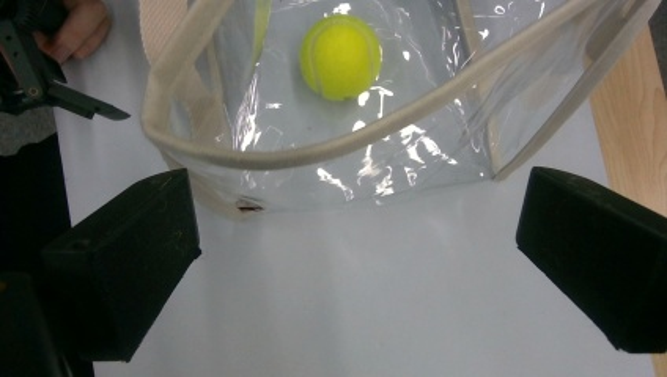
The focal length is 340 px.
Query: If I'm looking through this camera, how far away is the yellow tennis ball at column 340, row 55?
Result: 27.2 centimetres
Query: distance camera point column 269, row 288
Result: 30.5 centimetres
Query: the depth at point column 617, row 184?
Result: 32.6 centimetres
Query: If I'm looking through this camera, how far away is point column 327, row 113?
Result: 32.0 centimetres
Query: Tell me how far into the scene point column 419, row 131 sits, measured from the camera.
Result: 32.2 centimetres
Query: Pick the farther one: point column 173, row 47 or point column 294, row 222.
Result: Point column 294, row 222
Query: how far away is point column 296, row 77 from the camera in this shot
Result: 32.2 centimetres
